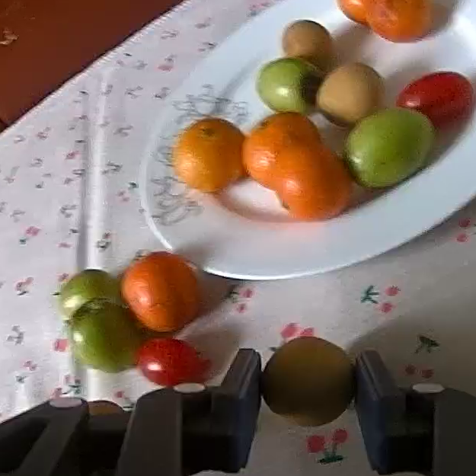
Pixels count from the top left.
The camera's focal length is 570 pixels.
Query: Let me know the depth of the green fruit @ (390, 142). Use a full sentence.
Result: The distance from the camera to the green fruit @ (390, 142) is 20.1 centimeters.
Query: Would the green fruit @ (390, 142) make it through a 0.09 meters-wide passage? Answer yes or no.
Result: Yes.
